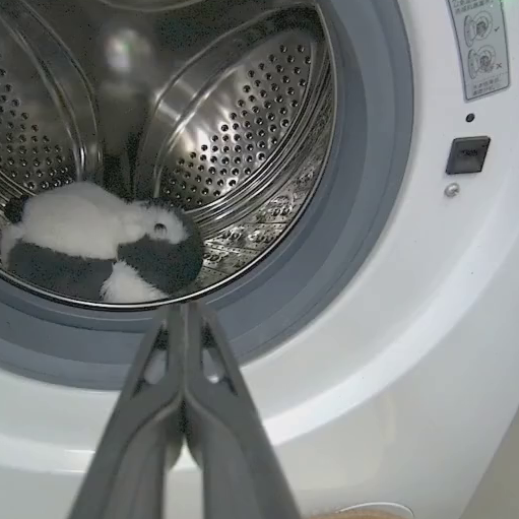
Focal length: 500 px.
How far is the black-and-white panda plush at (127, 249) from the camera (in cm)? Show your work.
Actual span: about 19.8 cm
Edge pixels: (7, 225), (201, 264)
Span in the image = sqrt((201 - 7)^2 + (264 - 225)^2) = 198 px
Depth = focal length * actual span / span in the image = 500 * 19.8 / 198 = 50.0 cm
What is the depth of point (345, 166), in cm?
31.6
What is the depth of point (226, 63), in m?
0.618
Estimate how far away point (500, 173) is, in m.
0.297
